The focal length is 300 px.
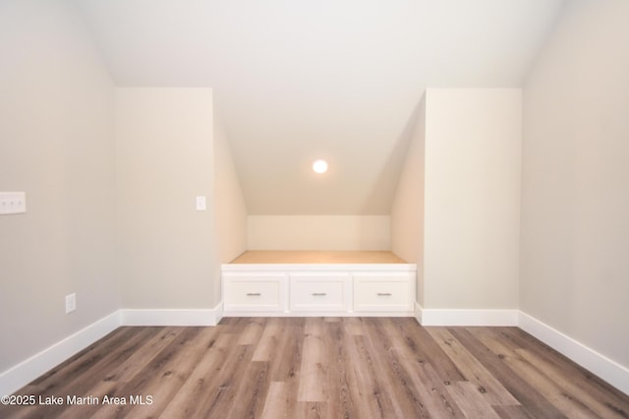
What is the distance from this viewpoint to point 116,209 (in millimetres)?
2564

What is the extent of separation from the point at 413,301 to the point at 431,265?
0.44 m

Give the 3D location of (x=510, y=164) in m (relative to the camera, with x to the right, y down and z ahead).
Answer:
(1.68, -0.38, 2.56)

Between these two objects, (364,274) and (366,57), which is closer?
(366,57)

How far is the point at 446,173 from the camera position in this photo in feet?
8.41

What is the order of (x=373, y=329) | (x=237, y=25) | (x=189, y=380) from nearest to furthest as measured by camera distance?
(x=189, y=380) → (x=237, y=25) → (x=373, y=329)

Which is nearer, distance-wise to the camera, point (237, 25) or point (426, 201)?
point (237, 25)

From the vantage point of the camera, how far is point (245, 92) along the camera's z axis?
8.38ft

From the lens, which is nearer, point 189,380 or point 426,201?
point 189,380

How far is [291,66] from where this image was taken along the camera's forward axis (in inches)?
93.7

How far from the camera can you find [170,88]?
2.53 meters

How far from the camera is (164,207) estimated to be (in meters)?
2.58

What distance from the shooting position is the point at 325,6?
6.79 feet

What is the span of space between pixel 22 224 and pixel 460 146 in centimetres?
314

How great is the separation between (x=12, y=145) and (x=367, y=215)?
315 cm

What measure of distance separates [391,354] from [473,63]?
7.59 feet

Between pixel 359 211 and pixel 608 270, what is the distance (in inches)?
89.2

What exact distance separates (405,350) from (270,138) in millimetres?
2142

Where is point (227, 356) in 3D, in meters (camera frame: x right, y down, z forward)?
(-0.61, 1.04, 2.11)

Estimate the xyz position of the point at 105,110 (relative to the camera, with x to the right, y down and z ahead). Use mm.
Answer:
(-1699, -804, 2430)

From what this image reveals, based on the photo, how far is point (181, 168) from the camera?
8.42 feet

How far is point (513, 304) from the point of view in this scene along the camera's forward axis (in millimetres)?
2611

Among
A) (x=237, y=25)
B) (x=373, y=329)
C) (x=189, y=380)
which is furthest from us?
(x=373, y=329)
